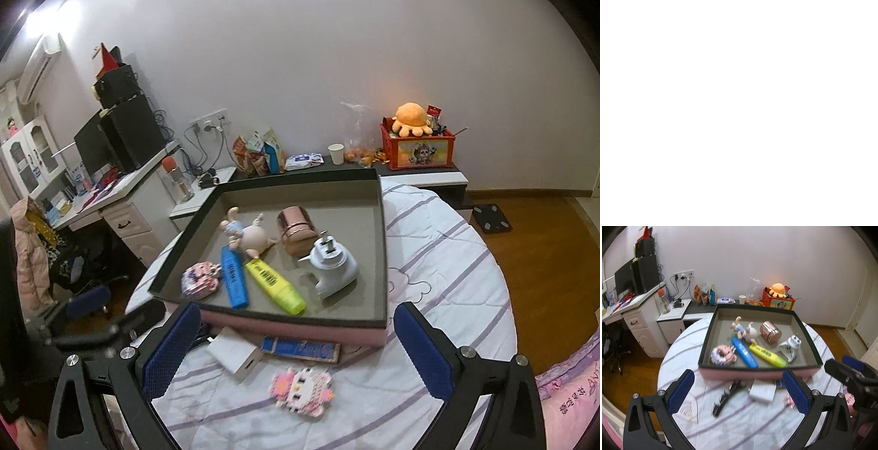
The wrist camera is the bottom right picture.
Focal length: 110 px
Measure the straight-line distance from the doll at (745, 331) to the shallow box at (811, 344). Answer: That's roughly 19.2 cm.
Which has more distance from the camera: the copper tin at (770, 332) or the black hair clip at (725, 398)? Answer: The copper tin is more distant.
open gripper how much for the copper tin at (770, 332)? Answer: 6.8 cm or so.
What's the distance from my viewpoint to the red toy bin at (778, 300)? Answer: Its depth is about 98.5 cm.
